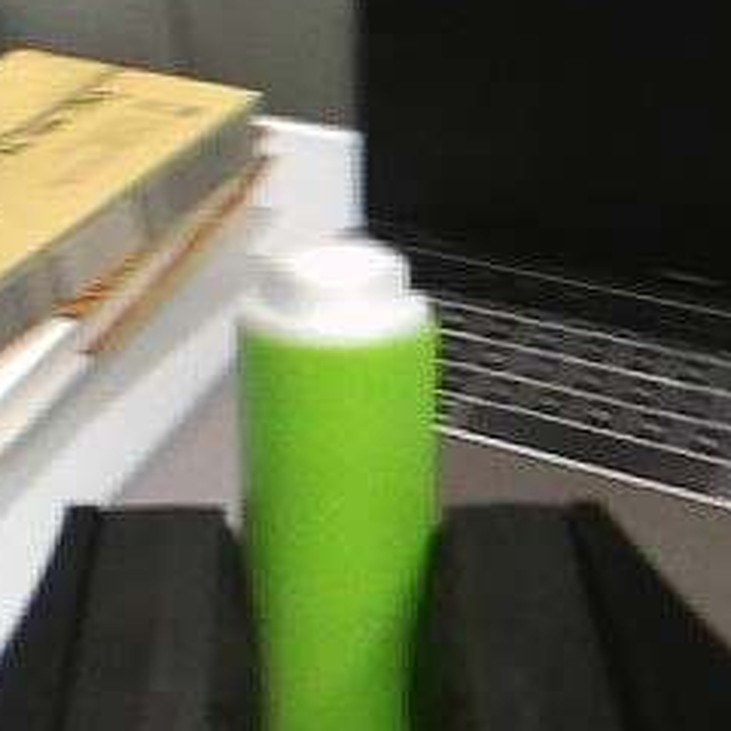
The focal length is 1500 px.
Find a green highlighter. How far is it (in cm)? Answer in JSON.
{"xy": [336, 336], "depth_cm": 10.0}
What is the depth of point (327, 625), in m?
0.10
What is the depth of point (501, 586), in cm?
10.4
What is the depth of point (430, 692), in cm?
10.4
